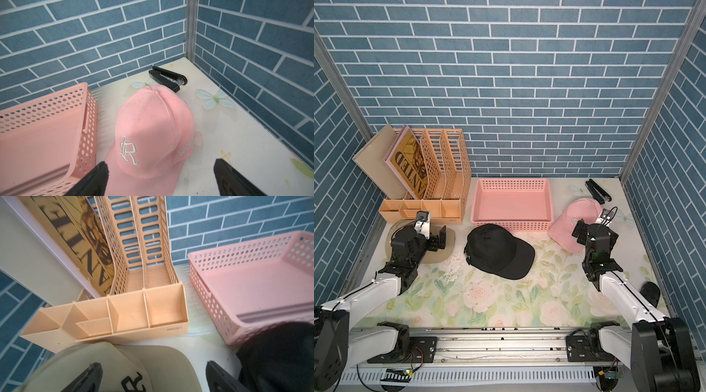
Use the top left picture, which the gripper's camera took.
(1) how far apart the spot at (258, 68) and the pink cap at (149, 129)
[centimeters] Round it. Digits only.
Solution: 31
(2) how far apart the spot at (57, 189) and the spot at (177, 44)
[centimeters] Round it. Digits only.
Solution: 53
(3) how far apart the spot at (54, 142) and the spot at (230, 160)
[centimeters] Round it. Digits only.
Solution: 46
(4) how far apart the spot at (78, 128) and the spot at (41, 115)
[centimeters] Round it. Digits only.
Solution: 26
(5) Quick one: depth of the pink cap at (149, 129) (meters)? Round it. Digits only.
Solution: 0.18
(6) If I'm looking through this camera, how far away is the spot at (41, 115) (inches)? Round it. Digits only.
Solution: 15
